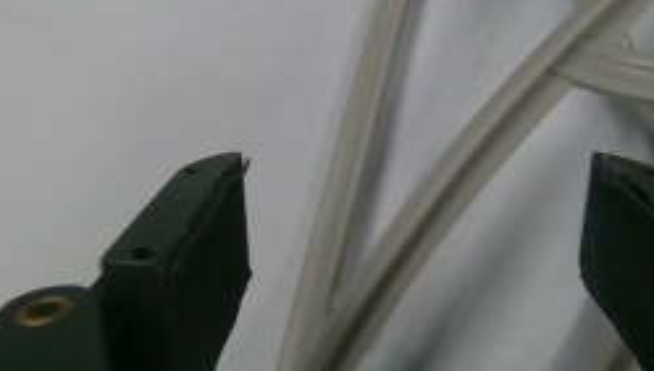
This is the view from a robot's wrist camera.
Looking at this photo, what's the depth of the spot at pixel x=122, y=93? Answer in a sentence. From the viewpoint of this photo, the spot at pixel x=122, y=93 is 7.7 in away.
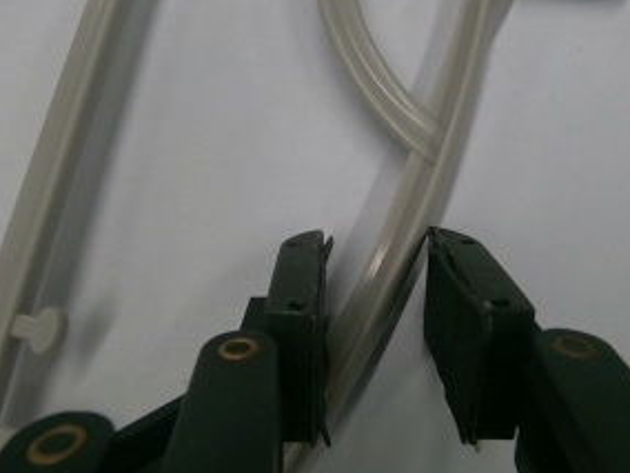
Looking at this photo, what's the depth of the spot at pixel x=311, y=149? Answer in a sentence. From the viewpoint of this photo, the spot at pixel x=311, y=149 is 4.6 in away.
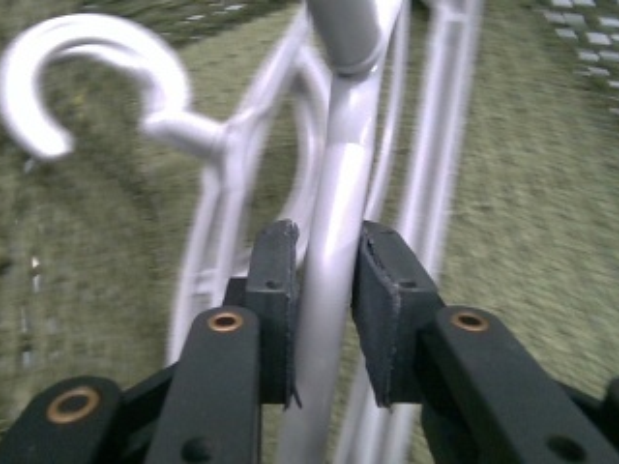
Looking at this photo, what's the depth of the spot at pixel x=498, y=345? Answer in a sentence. From the viewpoint of this photo, the spot at pixel x=498, y=345 is 2.6 in away.
